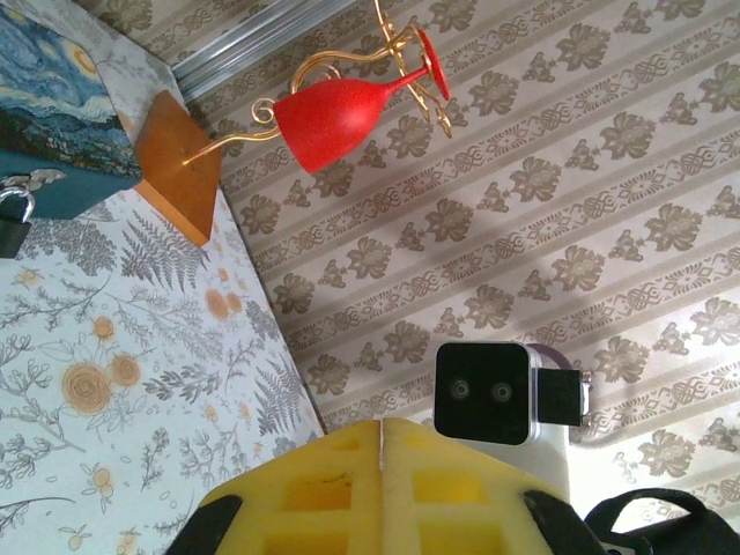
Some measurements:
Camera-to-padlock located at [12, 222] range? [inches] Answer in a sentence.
From the viewpoint of this photo, the padlock located at [12, 222] is 11.8 inches away.

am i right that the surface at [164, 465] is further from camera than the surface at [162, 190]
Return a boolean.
False

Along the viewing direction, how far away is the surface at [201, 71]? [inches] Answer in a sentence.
Along the camera's viewing axis, the surface at [201, 71] is 28.8 inches out.

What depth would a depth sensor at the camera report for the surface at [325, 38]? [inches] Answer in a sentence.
The image puts the surface at [325, 38] at a depth of 27.9 inches.

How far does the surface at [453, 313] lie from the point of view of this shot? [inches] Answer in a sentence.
From the lens, the surface at [453, 313] is about 26.5 inches away.

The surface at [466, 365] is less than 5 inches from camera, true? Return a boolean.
False

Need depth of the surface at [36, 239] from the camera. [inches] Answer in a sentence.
In this image, the depth of the surface at [36, 239] is roughly 13.6 inches.

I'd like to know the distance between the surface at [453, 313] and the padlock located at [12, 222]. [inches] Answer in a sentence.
Taking depth into account, the surface at [453, 313] and the padlock located at [12, 222] are 20.8 inches apart.

